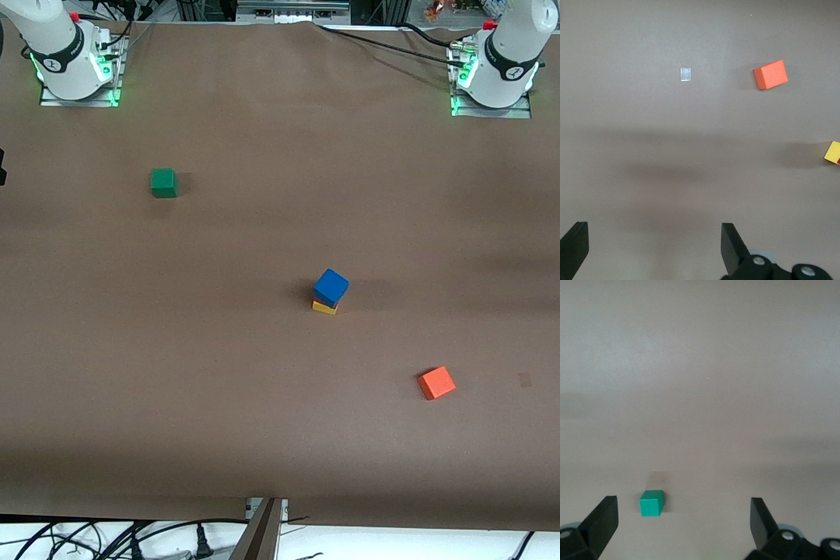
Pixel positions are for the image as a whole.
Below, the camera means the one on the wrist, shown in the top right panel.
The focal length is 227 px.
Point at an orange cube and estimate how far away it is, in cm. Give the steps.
Position in the image: (770, 74)
Endpoints: (767, 64), (774, 86)
Span in pixels = sqrt((774 - 767)**2 + (86 - 64)**2) = 23 px
Real span ~ 5.1 cm
Distance from the camera = focal length * real span / span in pixels = 227 * 5.1 / 23 = 50.3 cm
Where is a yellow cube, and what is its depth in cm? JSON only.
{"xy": [836, 151], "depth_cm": 55.1}
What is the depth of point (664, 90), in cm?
54.8
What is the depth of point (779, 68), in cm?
49.0
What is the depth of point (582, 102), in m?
0.556
